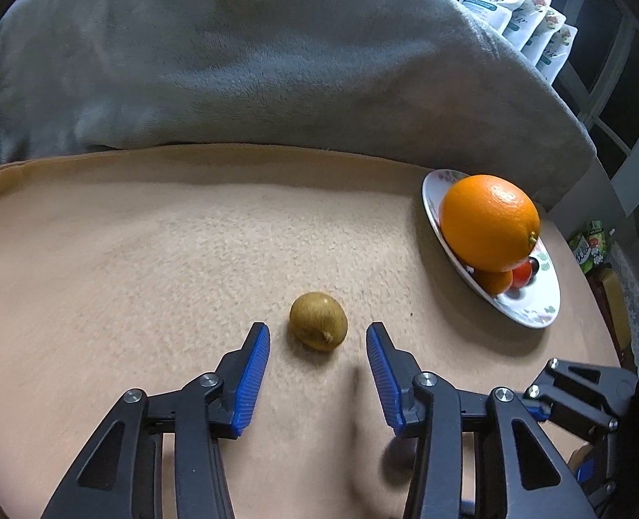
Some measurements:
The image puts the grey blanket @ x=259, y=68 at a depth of 13.2 cm.
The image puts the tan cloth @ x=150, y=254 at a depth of 13.1 cm.
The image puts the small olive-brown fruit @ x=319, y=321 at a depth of 11.7 cm.
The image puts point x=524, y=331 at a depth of 17.7 cm.
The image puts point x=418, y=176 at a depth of 23.7 cm.
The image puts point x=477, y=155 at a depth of 24.0 cm.
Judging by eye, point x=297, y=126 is 17.4 cm from the camera.
